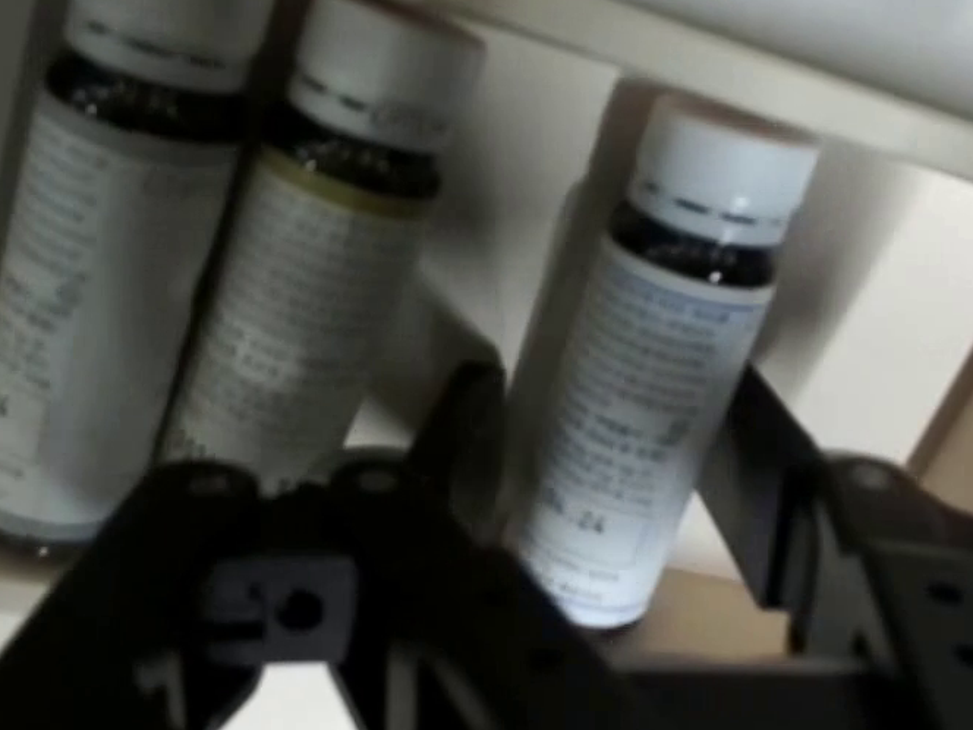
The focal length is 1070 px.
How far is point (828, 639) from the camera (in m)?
0.121
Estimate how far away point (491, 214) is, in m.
0.152
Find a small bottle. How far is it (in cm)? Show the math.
Pixel: (677, 290)
Edge pixels: (570, 335), (732, 395)
Size in the image = √((732 − 570)² + (395 − 335)²) = 173 px
Actual size ≈ 2.4 cm
Depth = focal length × actual size / size in the image = 1070 × 2.4 / 173 = 14.8 cm
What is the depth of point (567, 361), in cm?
15.6
